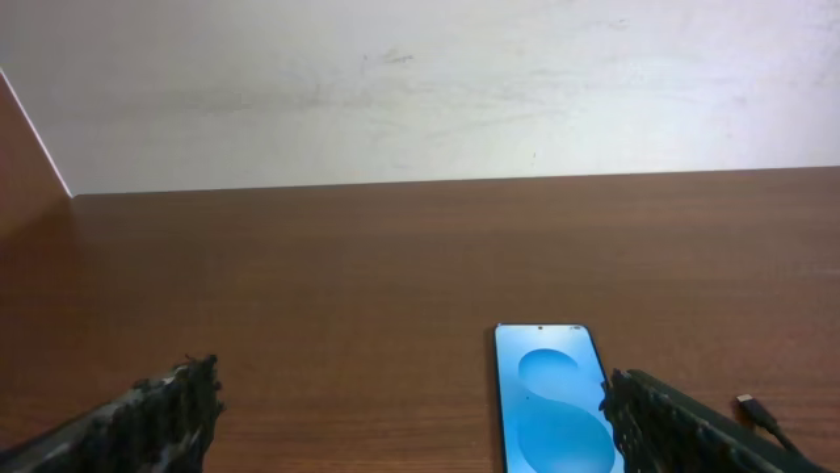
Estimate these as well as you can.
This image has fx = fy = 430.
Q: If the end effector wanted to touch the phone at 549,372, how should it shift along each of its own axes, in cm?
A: It's 9.1 centimetres right, 14.6 centimetres down and 15.7 centimetres forward in the gripper's frame.
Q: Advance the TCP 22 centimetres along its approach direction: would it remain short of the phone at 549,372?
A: no
